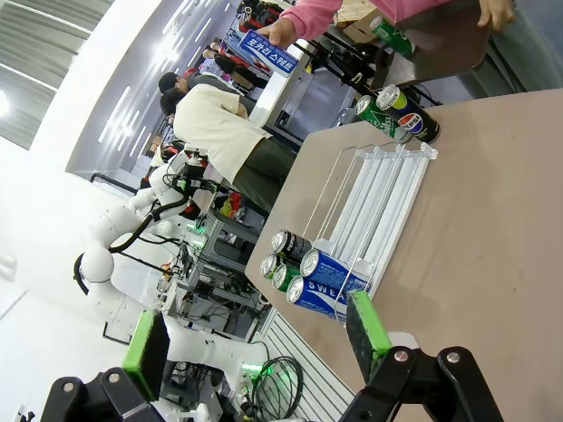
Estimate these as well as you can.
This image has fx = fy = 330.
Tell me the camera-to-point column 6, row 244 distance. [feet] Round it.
11 feet
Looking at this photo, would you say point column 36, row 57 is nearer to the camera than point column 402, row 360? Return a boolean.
false
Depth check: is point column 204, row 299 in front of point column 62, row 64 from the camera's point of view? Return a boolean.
true
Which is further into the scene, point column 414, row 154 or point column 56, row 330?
point column 56, row 330
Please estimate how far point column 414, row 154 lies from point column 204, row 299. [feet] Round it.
10 feet
